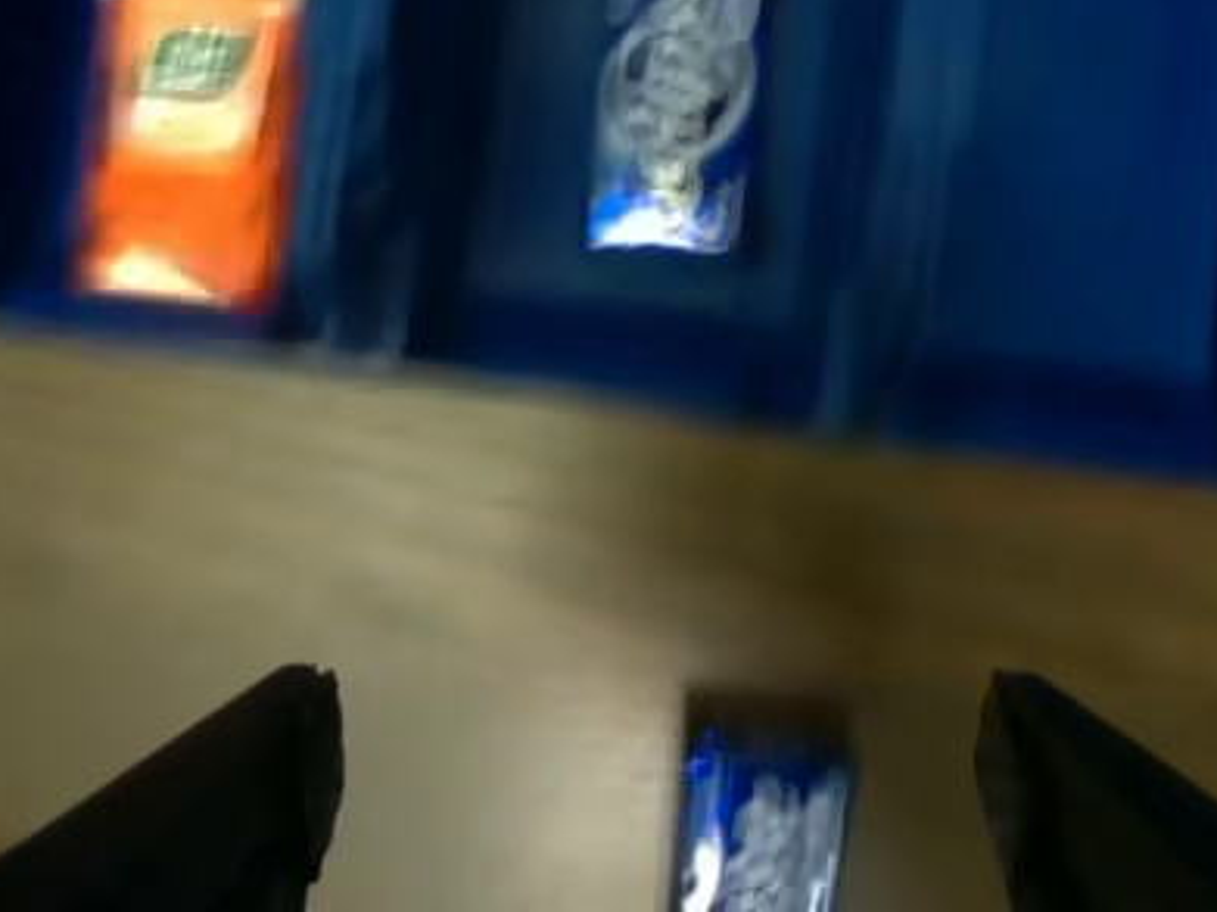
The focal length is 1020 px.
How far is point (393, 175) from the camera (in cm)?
18.1
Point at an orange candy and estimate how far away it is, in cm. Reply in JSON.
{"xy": [185, 116], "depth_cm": 19.9}
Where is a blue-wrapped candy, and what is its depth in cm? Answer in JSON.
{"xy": [680, 79], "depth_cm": 22.1}
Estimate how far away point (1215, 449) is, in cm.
21.7
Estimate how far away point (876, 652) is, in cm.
24.1
